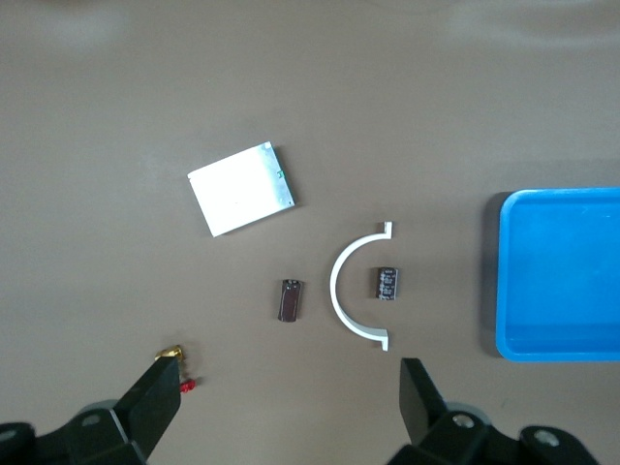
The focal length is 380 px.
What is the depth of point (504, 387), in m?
0.61
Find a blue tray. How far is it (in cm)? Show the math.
Location: (513, 281)
Opposite edges: (558, 189), (558, 360)
Apparent size = 360 - 189 = 171 px
True size ≈ 26.3 cm
Depth = focal length × true size / apparent size = 380 × 26.3 / 171 = 58.4 cm
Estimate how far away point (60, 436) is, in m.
0.10
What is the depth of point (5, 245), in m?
0.60
